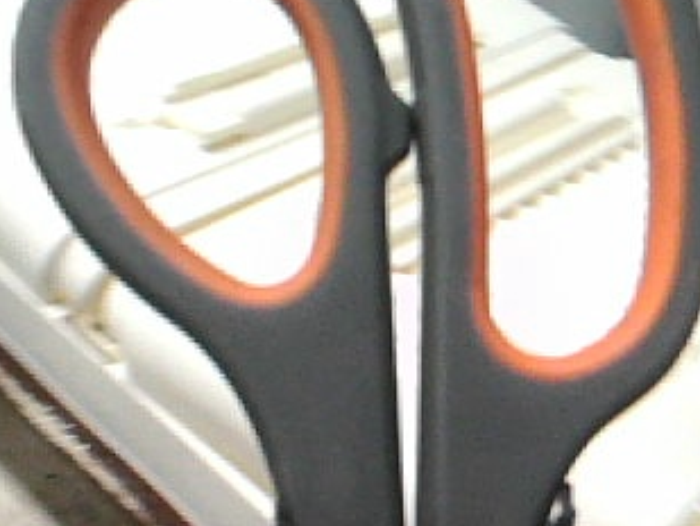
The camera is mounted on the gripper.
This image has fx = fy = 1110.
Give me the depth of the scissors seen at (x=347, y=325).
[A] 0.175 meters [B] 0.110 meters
B
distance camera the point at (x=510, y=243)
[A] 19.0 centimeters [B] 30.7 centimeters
B
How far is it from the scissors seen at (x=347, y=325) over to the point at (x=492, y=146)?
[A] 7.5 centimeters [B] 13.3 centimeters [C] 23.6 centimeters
C
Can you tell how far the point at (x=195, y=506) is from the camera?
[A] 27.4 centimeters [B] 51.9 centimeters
A
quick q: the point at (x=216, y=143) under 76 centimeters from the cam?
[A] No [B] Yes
B
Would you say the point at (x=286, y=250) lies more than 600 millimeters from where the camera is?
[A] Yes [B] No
B
